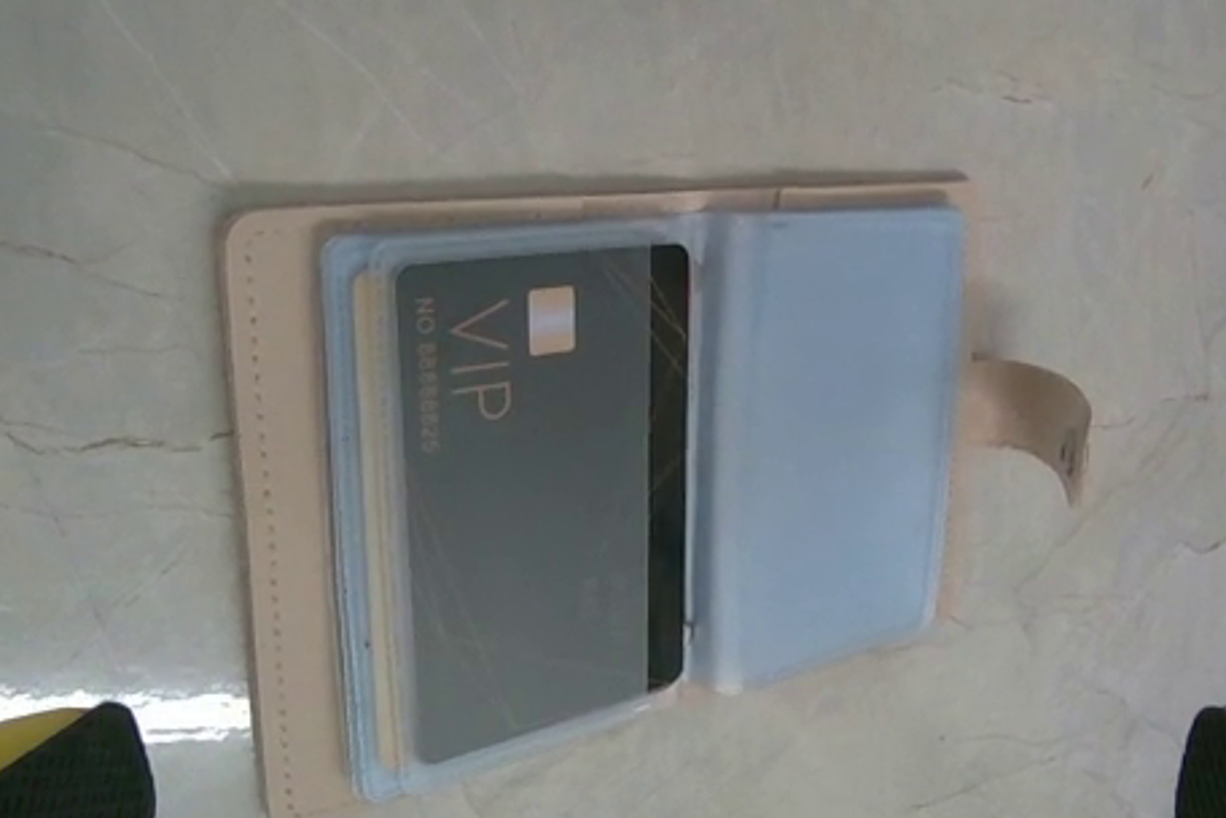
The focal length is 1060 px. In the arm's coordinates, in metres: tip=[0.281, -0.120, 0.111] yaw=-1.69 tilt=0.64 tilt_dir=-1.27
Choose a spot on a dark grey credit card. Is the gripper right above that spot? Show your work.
Dark grey credit card: at (541, 499)
Where the gripper would land: (328, 488)
Error right in the image ≈ 0.034 m
Error up in the image ≈ -0.006 m
Image right, in the arm's axes = (cos(yaw), sin(yaw)) = (cos(-1.69), sin(-1.69)) = (-0.119, -0.993)
Image up, in the arm's axes = (-sin(yaw), cos(yaw)) = (0.993, -0.119)
Move = error right × image right + error up × image up = 0.034 × (-0.119, -0.993) + (-0.006) × (0.993, -0.119) = (-0.010, -0.033) m
New position = tip + move = (0.281, -0.120) + (-0.010, -0.033) = (0.271, -0.153) m
Distance to move = √((-0.010)² + (-0.033)²) = 0.034 m
Lined up (within 0.02 m)? 0.034 ≥ 0.02, so no
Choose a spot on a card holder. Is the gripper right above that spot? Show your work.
Card holder: at (617, 526)
Where the gripper would land: (328, 488)
Error right in the image ≈ 0.049 m
Error up in the image ≈ -0.013 m
Image right, in the arm's axes = (cos(yaw), sin(yaw)) = (cos(-1.69), sin(-1.69)) = (-0.119, -0.993)
Image up, in the arm's axes = (-sin(yaw), cos(yaw)) = (0.993, -0.119)
Move = error right × image right + error up × image up = 0.049 × (-0.119, -0.993) + (-0.013) × (0.993, -0.119) = (-0.019, -0.047) m
New position = tip + move = (0.281, -0.120) + (-0.019, -0.047) = (0.262, -0.167) m
Distance to move = √((-0.019)² + (-0.047)²) = 0.051 m
Lined up (within 0.02 m)? 0.051 ≥ 0.02, so no
